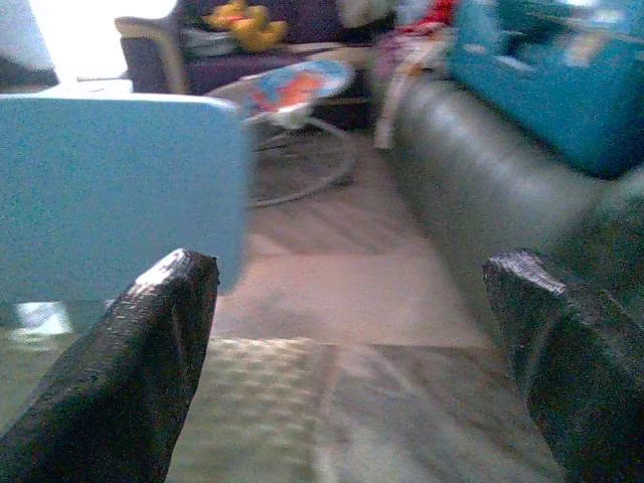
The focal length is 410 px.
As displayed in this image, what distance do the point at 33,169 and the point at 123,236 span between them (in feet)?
0.288

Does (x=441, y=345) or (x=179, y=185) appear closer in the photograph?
(x=179, y=185)

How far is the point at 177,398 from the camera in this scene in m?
0.077

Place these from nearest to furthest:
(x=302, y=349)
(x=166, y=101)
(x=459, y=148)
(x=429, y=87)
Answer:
(x=166, y=101) < (x=302, y=349) < (x=459, y=148) < (x=429, y=87)

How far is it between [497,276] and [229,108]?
0.974ft

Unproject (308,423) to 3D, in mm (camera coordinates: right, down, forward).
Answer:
(-13, 159, 353)

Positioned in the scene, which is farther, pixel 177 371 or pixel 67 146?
pixel 67 146

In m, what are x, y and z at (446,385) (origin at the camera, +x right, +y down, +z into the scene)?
(0.245, 0.297, 0.824)

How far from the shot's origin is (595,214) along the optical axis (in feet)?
1.735

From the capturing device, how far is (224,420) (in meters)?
0.346

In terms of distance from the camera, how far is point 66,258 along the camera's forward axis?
0.379m

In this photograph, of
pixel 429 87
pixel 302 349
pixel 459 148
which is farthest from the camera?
pixel 429 87

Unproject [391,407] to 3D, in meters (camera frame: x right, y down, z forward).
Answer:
(0.131, 0.326, 0.790)

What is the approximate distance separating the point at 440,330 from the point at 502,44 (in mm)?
598

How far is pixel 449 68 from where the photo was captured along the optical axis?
996 millimetres

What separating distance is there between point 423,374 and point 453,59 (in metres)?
0.717

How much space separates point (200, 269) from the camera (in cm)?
8.8

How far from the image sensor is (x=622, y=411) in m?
0.060

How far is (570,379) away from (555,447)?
0.047 ft

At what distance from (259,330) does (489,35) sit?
78.0 cm

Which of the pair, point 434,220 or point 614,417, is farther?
point 434,220

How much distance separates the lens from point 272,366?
0.395m

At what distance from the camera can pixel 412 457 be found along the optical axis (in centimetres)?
71.7
